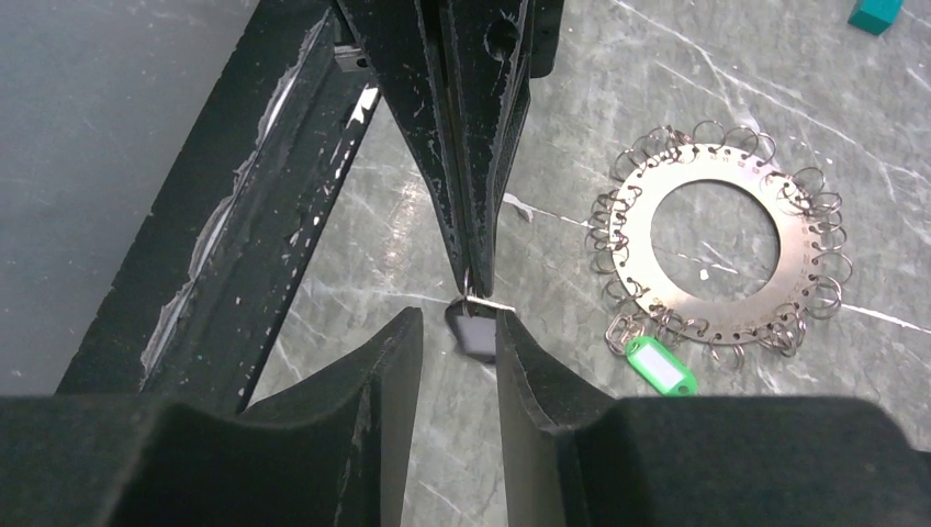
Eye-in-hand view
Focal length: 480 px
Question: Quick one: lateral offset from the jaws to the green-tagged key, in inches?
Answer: Right: 4.8 in

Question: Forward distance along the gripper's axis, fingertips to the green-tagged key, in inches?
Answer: About 2.3 in

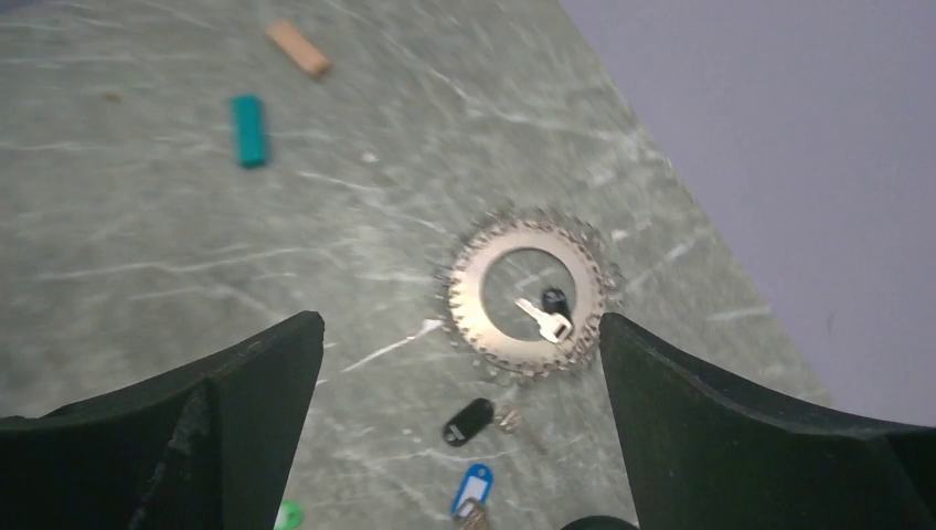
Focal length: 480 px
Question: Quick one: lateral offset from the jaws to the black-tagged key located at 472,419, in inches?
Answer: Right: 0.1 in

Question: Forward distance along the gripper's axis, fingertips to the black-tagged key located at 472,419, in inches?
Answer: About 3.0 in

